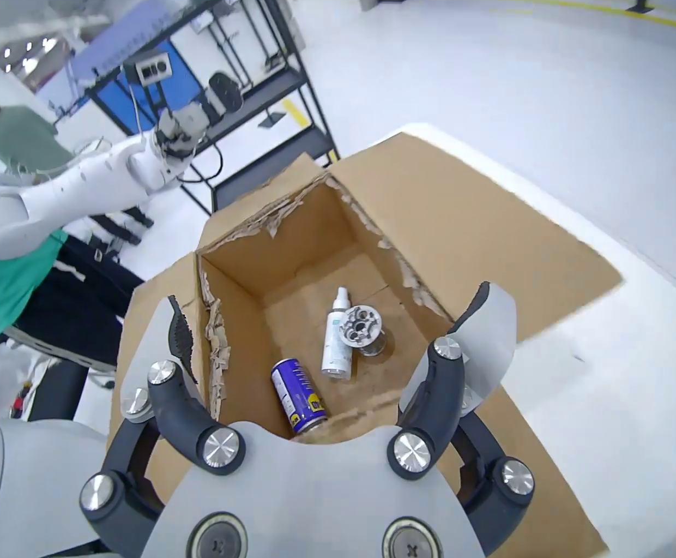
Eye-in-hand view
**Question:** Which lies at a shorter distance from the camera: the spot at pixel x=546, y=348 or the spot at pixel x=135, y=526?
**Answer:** The spot at pixel x=135, y=526

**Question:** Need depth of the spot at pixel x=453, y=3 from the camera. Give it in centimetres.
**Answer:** 256.5 cm

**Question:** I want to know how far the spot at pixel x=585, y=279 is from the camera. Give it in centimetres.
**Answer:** 18.6 cm

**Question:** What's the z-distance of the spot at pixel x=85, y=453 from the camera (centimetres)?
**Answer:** 35.1 cm

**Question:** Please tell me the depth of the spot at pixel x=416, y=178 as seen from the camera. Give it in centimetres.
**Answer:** 29.1 cm

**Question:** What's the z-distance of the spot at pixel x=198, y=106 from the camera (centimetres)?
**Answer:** 38.8 cm

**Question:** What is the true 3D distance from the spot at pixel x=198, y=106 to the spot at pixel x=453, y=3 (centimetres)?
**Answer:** 370.1 cm

